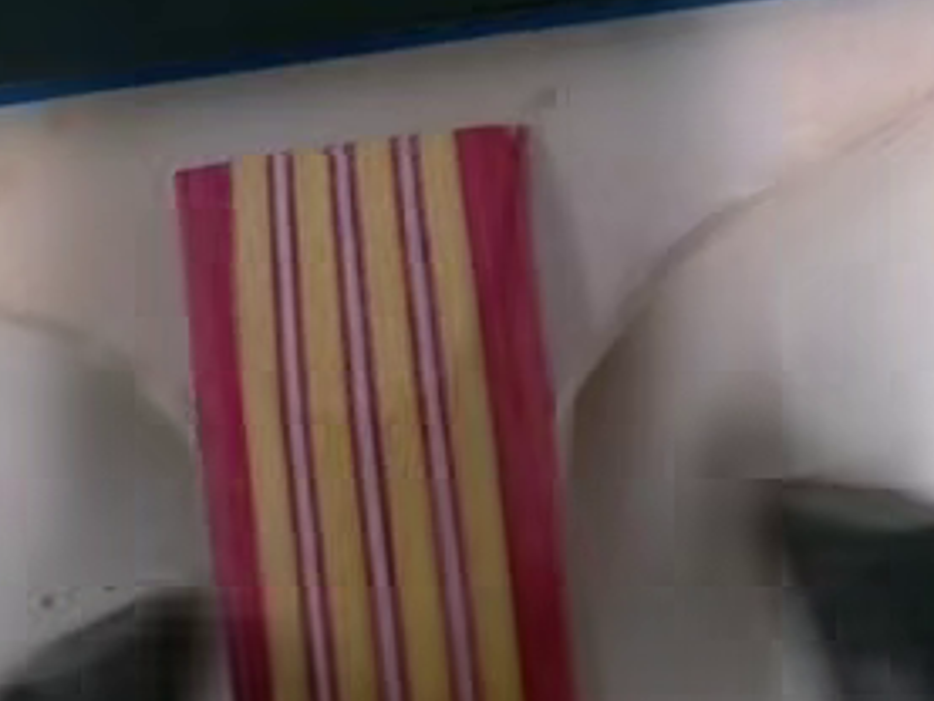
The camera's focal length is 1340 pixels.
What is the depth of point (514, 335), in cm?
9.4
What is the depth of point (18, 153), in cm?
10.5
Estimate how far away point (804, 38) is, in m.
0.100
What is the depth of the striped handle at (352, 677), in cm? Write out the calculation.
Physical size ≈ 2.3 cm
Edges: (234, 687), (570, 659)
Size in pixels = √((570 - 234)² + (687 - 659)²) = 337 px
Distance from the camera = focal length · physical size / size in pixels = 1340 · 2.3 / 337 = 9.1 cm
